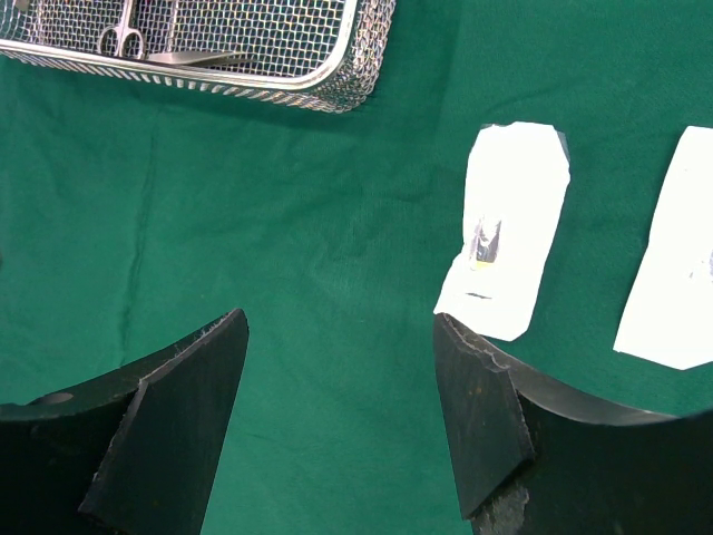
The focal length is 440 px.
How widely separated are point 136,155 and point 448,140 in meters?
0.245

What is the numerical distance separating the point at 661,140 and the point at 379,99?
0.501 feet

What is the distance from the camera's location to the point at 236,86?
0.750 feet

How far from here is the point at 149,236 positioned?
0.342 meters

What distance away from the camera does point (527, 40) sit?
0.234m

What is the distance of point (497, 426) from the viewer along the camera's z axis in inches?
3.27

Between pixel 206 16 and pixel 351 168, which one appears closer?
pixel 351 168

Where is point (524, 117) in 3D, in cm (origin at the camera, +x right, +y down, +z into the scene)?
(9.1, -8.6, 23.7)

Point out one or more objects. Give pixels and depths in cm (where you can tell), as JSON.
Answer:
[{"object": "ring-handled instrument", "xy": [123, 39]}, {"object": "packets", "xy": [507, 234], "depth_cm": 23.6}]

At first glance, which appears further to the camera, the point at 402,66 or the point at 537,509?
the point at 402,66

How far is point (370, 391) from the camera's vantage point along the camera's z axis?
0.279 m

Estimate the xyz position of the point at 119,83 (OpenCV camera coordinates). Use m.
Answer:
(-0.190, -0.153, 0.346)

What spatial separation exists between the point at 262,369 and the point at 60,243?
0.228 m

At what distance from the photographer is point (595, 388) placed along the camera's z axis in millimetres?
231

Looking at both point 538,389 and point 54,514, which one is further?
point 538,389

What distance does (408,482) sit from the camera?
272 mm

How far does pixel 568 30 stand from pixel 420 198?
0.116 m

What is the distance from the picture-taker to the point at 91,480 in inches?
2.52
